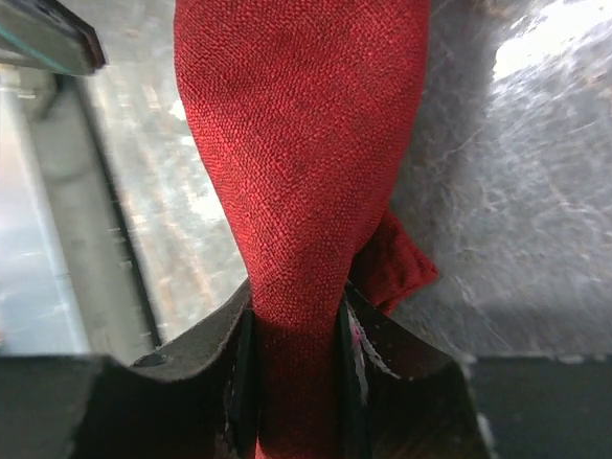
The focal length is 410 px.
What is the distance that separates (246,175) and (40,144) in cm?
31.0

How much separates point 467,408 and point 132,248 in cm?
25.8

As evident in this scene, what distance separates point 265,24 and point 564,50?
7.0cm

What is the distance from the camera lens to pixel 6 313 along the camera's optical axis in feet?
1.719

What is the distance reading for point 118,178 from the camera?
0.846ft

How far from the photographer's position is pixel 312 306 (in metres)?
0.100

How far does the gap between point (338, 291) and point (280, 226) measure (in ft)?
0.072

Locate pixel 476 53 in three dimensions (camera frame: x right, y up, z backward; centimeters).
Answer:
(4.5, 4.7, -10.8)

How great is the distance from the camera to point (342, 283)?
103 mm

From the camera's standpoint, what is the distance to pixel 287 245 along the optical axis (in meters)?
0.096

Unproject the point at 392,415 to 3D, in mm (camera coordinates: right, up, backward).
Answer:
(11, -24, -53)

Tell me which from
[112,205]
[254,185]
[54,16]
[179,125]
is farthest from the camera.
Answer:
[112,205]

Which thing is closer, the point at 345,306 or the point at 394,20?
the point at 394,20

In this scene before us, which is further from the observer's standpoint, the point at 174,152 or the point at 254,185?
the point at 174,152

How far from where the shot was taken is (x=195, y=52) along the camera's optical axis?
97 millimetres

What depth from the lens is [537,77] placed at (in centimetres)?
10.0

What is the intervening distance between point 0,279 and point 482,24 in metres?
0.614

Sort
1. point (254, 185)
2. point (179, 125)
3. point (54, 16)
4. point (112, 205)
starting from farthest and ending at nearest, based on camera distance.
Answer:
point (112, 205) > point (179, 125) > point (254, 185) > point (54, 16)

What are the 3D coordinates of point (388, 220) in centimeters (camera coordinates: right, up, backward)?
(2.6, 0.3, -12.9)

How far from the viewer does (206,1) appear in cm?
9.5

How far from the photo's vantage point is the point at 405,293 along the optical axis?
12.8 cm

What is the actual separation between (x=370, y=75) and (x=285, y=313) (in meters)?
0.059

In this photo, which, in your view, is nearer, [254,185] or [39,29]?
[39,29]
